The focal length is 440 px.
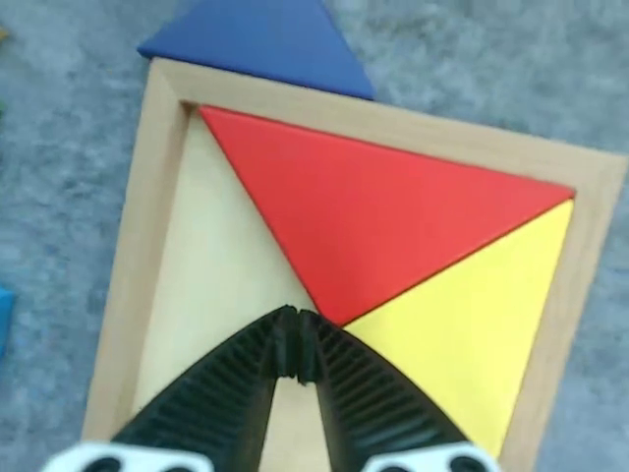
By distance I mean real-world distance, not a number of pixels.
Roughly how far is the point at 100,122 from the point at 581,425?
176 millimetres

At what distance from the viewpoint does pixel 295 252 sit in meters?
0.136

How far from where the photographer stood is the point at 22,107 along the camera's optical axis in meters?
0.143

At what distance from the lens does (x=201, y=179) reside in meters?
0.143

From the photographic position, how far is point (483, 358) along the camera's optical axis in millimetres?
132

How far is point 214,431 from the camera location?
0.270ft

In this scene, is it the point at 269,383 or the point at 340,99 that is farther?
the point at 340,99

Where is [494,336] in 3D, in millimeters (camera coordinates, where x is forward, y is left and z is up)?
(131, -49, -30)

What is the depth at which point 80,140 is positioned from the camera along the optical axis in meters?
0.143

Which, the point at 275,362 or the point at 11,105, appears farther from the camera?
the point at 11,105

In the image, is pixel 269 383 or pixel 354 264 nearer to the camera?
pixel 269 383

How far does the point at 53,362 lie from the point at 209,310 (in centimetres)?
5.8

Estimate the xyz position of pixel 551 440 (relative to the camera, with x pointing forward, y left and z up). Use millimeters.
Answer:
(136, -69, -62)

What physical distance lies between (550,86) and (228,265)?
111 millimetres

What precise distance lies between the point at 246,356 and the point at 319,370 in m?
0.018

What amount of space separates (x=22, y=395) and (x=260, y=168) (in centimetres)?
11.8

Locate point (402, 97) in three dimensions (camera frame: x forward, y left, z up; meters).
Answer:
(0.131, -0.022, 0.041)

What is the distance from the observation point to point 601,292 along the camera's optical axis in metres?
0.129

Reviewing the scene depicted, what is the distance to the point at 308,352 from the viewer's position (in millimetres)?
112

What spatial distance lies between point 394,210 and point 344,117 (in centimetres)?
3.1

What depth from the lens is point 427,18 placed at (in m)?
0.128
